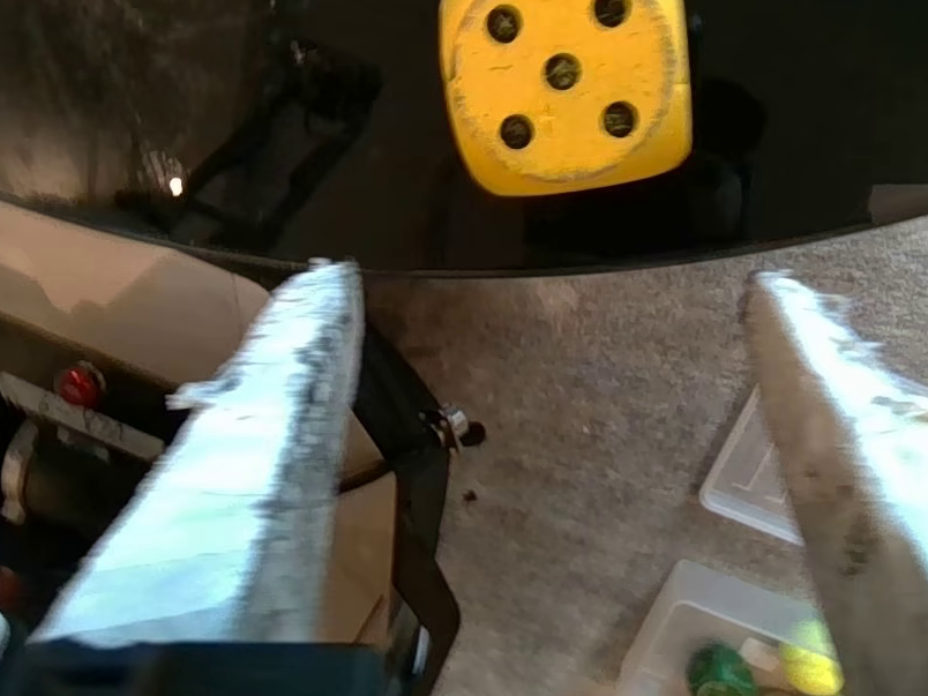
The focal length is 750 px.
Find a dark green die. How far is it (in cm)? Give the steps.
Location: (720, 675)
Endpoints: (686, 675), (754, 675)
Size in pixels = 754 - 686 = 68 px
Real size: about 6.8 cm
Depth = focal length * real size / size in pixels = 750 * 6.8 / 68 = 75.0 cm
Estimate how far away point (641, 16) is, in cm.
15.4
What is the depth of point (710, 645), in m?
0.766
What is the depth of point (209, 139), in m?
0.216
